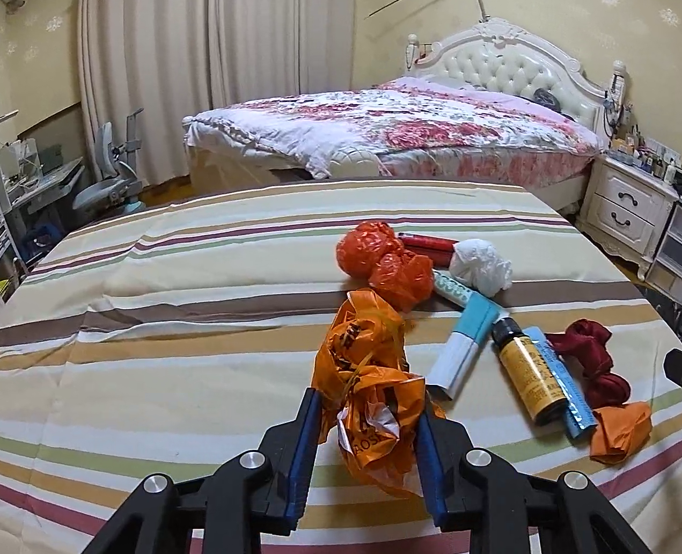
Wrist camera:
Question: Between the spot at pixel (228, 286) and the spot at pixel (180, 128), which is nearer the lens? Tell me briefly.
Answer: Looks like the spot at pixel (228, 286).

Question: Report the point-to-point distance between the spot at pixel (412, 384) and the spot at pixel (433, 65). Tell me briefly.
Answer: Around 303.1 cm, point to point.

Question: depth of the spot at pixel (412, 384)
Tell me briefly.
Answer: Roughly 9.6 cm from the viewpoint.

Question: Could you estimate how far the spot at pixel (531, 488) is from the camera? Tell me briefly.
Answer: That's 5.7 cm.

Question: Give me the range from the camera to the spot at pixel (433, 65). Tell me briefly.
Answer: Close to 234.8 cm.

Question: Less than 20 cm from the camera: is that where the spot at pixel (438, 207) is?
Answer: no

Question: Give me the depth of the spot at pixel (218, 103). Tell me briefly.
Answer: Somewhere near 234.0 cm.

